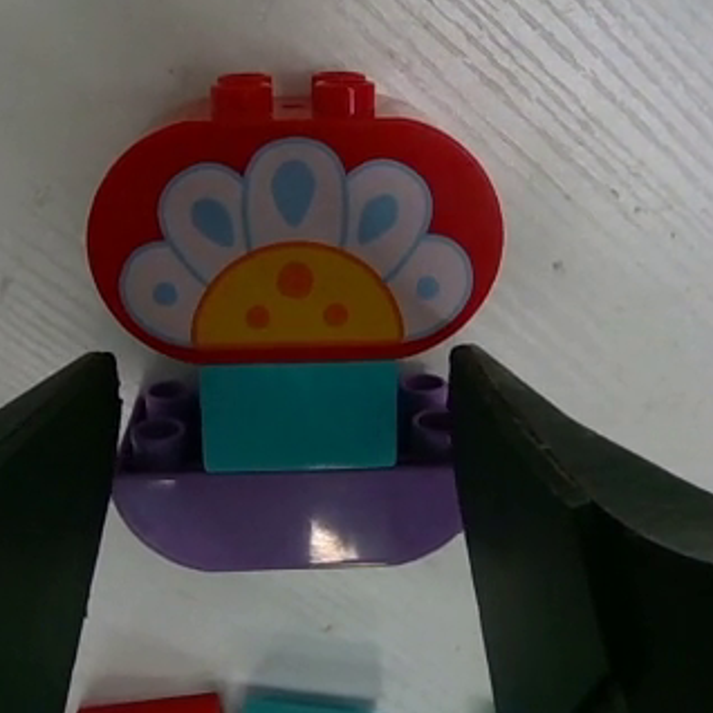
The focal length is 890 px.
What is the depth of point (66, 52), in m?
0.15
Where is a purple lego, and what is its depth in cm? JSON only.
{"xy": [252, 521], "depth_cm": 14.8}
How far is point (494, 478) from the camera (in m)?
0.11
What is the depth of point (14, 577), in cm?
9.7
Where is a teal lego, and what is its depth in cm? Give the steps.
Pixel: (276, 415)
Opposite edges: (203, 419), (396, 413)
Apparent span = √((396 - 203)² + (419 - 413)²) = 193 px
True span ≈ 3.1 cm
Depth = focal length × true span / apparent span = 890 × 3.1 / 193 = 14.3 cm
